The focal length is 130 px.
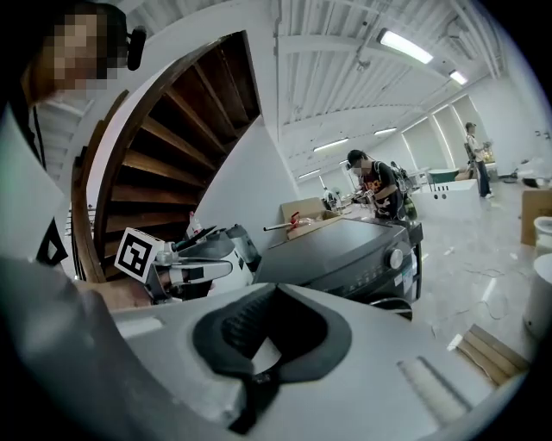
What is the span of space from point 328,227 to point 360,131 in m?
4.80

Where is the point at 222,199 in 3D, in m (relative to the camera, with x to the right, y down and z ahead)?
(-0.778, -0.284, 1.806)

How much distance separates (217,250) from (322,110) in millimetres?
3126

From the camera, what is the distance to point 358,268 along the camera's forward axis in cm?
33.5

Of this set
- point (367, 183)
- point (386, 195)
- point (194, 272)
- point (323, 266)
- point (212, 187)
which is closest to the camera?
point (194, 272)

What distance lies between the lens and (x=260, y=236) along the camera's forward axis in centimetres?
188.3

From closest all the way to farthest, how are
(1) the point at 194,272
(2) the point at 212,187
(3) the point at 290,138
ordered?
(1) the point at 194,272 → (2) the point at 212,187 → (3) the point at 290,138

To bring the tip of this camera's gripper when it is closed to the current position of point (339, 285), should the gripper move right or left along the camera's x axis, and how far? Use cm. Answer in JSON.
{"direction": "right", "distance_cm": 19.6}

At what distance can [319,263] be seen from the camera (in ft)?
1.39

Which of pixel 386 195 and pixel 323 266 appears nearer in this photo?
pixel 323 266

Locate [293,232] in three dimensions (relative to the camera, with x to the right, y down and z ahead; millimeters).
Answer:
(160, 125, 1121)

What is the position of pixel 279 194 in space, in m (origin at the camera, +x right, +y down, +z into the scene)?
(0.052, -0.356, 1.855)

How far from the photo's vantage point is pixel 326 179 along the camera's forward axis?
530.7 cm

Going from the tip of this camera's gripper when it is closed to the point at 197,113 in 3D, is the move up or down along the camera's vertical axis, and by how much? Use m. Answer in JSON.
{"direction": "up", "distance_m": 1.109}

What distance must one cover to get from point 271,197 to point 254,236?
61.5 centimetres

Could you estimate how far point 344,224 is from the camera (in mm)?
730

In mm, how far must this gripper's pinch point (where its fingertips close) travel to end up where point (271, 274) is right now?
429

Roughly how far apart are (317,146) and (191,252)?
168.31 inches

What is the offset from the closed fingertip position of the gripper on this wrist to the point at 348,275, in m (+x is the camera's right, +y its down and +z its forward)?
(0.224, 0.114, 0.230)

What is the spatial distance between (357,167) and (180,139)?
6.370 ft

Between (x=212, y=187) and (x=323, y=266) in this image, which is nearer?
(x=323, y=266)

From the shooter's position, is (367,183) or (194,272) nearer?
(194,272)

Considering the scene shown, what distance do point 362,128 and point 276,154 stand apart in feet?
12.60

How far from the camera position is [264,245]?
6.210 feet

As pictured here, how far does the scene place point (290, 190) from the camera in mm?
1865

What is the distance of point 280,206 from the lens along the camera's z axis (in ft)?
6.13

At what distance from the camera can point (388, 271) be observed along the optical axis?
0.33 metres
